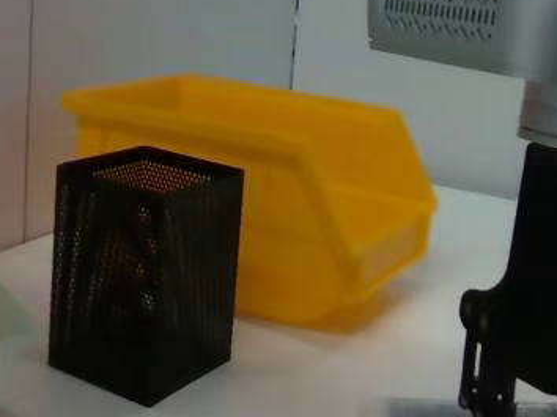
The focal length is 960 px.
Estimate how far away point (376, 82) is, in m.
1.00
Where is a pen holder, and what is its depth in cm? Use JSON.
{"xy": [147, 216], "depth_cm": 46.2}
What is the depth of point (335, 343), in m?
0.57
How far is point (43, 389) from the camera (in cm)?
48.6
